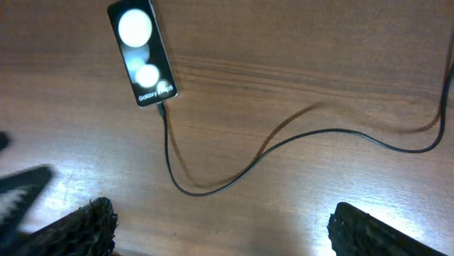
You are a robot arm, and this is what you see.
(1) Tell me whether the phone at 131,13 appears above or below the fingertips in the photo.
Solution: above
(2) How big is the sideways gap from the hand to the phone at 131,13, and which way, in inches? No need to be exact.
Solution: left: 6in
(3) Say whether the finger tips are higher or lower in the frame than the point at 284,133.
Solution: lower
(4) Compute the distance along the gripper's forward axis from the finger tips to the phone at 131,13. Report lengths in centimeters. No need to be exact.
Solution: 32cm
